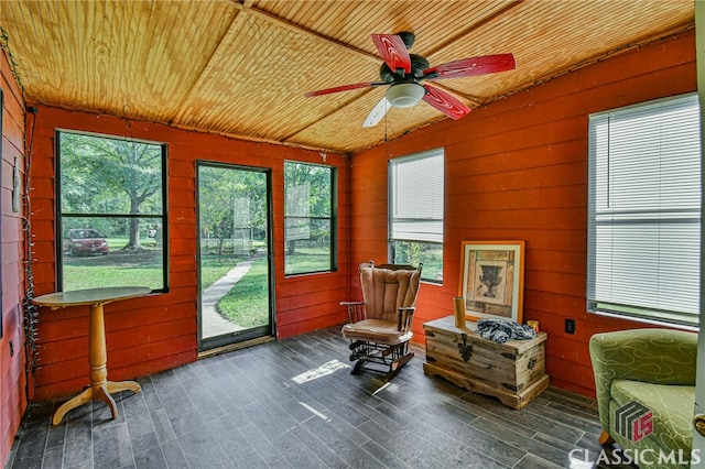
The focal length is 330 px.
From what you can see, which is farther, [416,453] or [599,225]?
[599,225]

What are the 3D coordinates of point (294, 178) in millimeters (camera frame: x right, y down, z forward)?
(-796, -766, 4559)

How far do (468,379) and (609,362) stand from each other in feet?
3.78

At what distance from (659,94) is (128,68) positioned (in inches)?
153

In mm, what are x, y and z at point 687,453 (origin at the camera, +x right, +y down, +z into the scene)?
(1461, 952, 1442)

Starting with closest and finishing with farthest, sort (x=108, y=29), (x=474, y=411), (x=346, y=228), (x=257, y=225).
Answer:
(x=108, y=29), (x=474, y=411), (x=257, y=225), (x=346, y=228)

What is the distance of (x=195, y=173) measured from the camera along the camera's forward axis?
3670mm

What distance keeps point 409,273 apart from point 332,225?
1.79 m

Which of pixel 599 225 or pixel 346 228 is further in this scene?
pixel 346 228

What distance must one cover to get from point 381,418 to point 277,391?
1010 mm

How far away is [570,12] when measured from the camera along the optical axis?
210 centimetres

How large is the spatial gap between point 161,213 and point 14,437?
2.06m

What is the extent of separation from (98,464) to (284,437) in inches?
45.5

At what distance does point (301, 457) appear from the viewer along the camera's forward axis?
83.1 inches

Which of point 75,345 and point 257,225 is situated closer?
point 75,345

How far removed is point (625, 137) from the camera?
8.46ft

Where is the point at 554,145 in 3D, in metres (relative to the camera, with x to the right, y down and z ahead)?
(1.79, -0.78, 2.93)

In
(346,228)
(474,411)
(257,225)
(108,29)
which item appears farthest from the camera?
(346,228)

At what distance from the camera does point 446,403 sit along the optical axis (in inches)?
107

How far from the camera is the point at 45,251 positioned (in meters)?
2.88

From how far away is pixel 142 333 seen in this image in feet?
11.0

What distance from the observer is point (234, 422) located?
2518 millimetres

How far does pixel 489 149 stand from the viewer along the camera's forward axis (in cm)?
339
